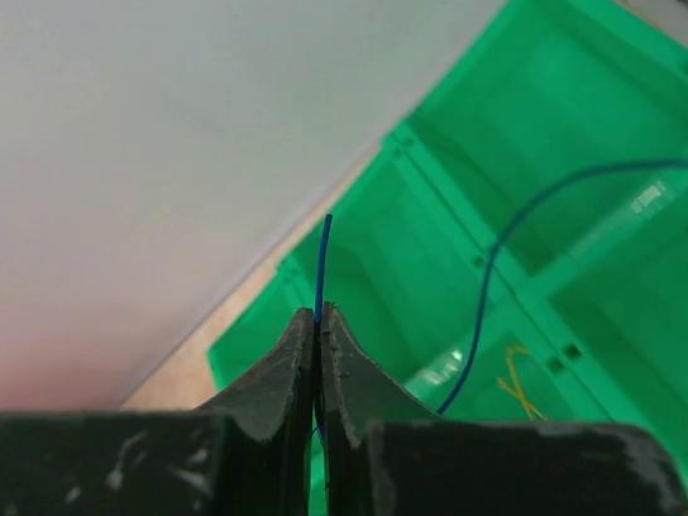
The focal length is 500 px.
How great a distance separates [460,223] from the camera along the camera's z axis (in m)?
0.27

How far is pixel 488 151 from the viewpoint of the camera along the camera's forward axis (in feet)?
1.13

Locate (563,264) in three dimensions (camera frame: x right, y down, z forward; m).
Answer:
(0.097, 0.003, 0.221)

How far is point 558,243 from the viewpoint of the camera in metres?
0.30

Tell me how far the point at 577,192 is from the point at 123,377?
607mm

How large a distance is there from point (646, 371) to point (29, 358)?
1.961ft

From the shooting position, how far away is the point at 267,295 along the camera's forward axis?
435mm

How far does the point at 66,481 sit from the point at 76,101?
346 millimetres

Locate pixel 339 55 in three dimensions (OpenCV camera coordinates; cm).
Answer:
(-0.3, -14.7, 35.5)

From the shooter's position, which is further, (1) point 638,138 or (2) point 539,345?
(1) point 638,138

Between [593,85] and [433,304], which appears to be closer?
[593,85]

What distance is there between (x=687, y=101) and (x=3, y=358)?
25.44 inches

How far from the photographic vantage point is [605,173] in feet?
0.96

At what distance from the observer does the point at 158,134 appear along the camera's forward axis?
35.9cm

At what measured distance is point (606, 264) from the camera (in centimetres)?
22.6

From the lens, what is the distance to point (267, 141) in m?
0.40

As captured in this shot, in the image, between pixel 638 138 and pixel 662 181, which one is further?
pixel 638 138

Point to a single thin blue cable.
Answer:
[323, 251]
